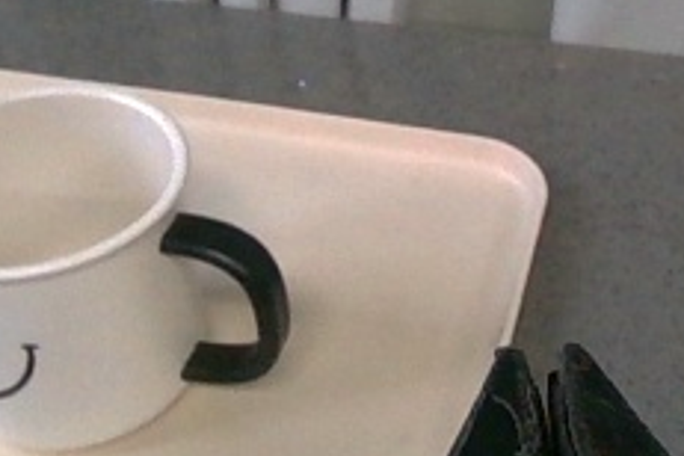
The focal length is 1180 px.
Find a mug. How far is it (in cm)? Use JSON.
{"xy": [37, 229], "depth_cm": 41.8}
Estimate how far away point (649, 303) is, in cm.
44.8
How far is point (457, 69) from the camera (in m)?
0.592
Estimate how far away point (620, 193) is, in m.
0.505
